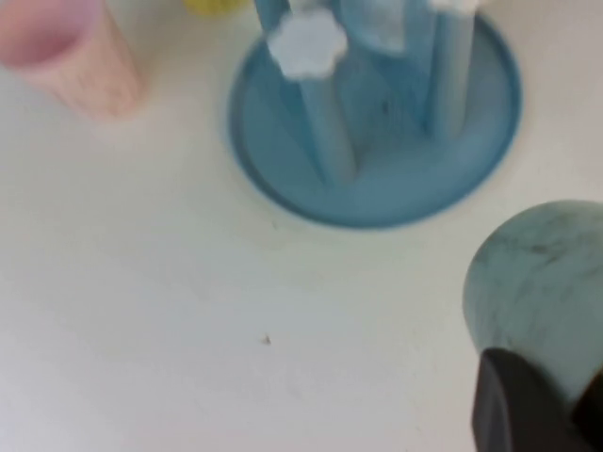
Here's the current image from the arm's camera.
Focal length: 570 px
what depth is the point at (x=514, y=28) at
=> 41.6 cm
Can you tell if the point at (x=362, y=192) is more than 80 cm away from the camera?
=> Nope
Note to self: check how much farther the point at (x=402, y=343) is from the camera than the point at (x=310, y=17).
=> 7.6 cm
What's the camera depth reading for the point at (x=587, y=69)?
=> 39.3 cm
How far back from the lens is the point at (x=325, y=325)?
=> 35.4 cm
